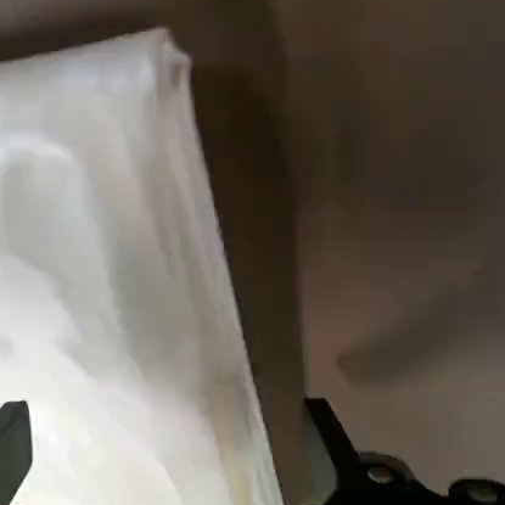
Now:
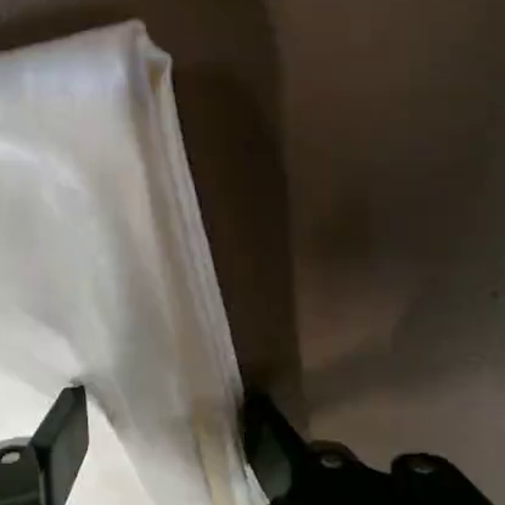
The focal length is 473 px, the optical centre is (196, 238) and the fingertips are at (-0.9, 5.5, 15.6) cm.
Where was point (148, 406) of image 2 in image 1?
[160, 374]
